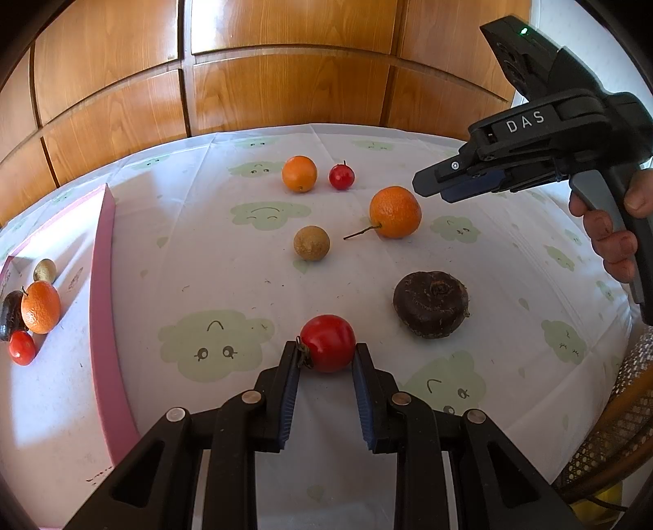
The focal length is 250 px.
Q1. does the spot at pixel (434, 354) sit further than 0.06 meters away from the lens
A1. Yep

